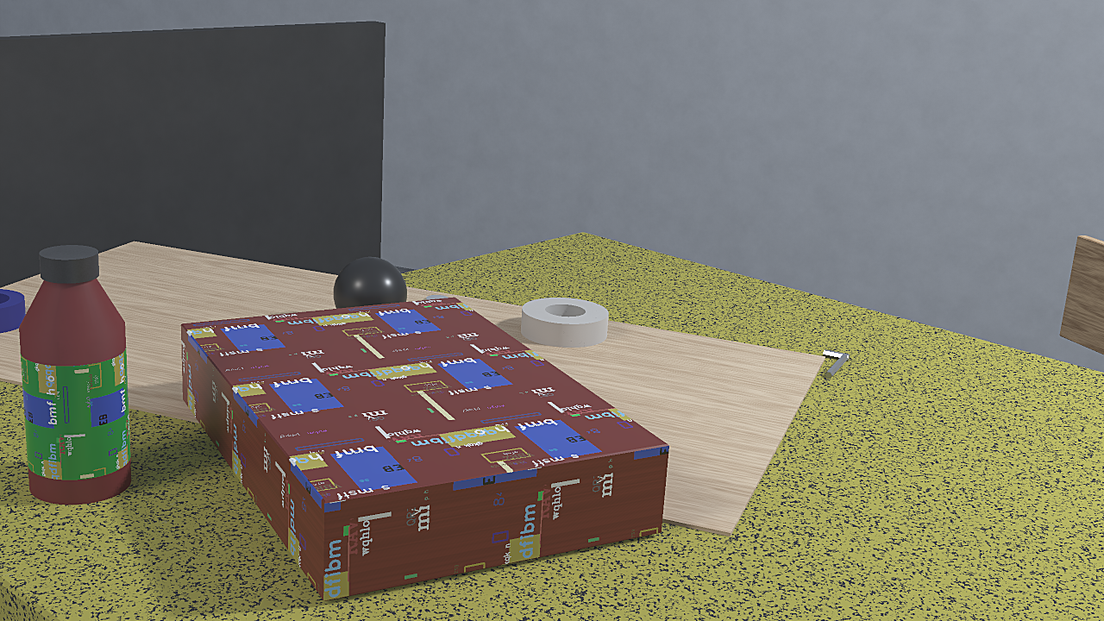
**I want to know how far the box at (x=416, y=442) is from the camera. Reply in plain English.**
The camera is separated from the box at (x=416, y=442) by 27.7 inches.

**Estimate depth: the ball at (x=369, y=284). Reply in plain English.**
The depth at the ball at (x=369, y=284) is 39.6 inches.

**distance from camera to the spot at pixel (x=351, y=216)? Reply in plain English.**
From where the picture was taken, the spot at pixel (x=351, y=216) is about 61.9 inches away.

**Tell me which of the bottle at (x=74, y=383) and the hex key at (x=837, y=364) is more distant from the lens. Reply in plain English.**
Of the two, the bottle at (x=74, y=383) and the hex key at (x=837, y=364), the farther is the hex key.

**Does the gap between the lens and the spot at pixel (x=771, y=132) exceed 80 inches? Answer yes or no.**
yes

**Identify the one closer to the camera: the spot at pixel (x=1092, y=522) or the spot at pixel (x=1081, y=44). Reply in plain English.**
Weighing the spot at pixel (x=1092, y=522) against the spot at pixel (x=1081, y=44) for camera distance, the nearer is the spot at pixel (x=1092, y=522).

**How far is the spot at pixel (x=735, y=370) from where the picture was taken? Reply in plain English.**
Seen from the camera, the spot at pixel (x=735, y=370) lies at a depth of 39.3 inches.

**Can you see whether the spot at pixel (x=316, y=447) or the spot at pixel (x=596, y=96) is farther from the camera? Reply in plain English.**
In terms of distance to the camera, between the spot at pixel (x=316, y=447) and the spot at pixel (x=596, y=96) the larger belongs to the spot at pixel (x=596, y=96).

